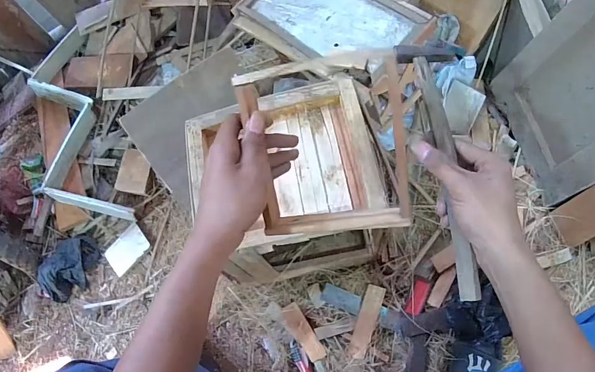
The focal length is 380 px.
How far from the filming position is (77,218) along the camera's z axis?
3.000 ft

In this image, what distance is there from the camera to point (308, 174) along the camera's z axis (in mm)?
607

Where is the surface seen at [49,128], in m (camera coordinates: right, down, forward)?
(-0.736, -0.212, 0.972)

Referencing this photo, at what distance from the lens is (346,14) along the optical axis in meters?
0.715

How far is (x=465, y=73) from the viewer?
82.1 cm

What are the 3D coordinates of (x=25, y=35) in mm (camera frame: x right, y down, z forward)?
(-956, -606, 1051)

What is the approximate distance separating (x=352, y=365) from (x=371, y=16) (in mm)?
686

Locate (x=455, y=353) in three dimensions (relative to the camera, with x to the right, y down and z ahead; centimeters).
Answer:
(31.7, 32.0, 66.1)

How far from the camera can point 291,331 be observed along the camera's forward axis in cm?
72.7

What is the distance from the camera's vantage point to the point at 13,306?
90.2 centimetres

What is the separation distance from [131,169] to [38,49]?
74.8 cm

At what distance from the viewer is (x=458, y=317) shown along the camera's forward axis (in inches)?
23.81

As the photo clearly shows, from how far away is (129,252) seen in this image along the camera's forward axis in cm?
87.9

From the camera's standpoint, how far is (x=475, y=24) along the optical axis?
2.839 ft
